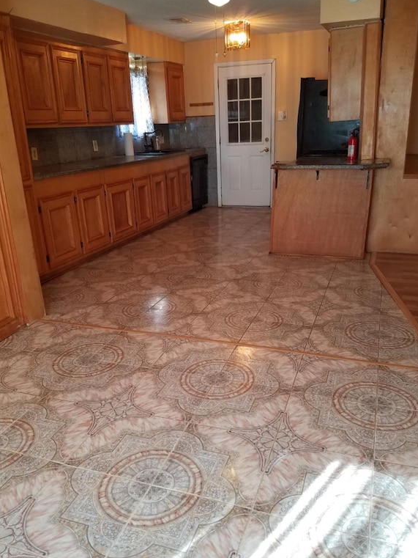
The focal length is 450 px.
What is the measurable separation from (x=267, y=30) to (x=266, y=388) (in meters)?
5.33

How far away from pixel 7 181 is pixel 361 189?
2.98 meters

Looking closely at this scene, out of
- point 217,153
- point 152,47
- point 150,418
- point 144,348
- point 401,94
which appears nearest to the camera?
point 150,418

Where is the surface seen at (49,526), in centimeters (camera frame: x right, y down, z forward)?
(-53, 83, 148)

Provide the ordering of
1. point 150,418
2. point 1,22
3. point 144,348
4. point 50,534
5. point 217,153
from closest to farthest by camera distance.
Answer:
point 50,534 → point 150,418 → point 144,348 → point 1,22 → point 217,153

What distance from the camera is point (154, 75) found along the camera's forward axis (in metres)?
6.24

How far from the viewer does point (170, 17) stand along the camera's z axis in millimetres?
5060

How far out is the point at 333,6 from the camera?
4.01m

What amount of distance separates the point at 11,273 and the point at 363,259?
3.07m

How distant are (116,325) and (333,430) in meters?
1.64

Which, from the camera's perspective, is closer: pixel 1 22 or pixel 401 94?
pixel 1 22

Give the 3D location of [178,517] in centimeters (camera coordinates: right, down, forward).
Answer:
(-10, 81, 150)

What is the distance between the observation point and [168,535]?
1.43 meters

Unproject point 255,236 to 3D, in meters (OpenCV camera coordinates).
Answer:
(0.55, -0.50, 5.27)

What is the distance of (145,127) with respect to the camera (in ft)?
20.6

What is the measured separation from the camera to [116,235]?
488 cm

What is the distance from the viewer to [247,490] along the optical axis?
5.24ft

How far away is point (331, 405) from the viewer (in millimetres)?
2059

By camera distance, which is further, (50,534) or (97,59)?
(97,59)

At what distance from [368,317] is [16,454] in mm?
2229

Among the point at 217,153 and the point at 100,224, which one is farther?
the point at 217,153

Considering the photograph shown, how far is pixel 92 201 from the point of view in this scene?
4.47 meters

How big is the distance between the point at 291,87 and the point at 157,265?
143 inches
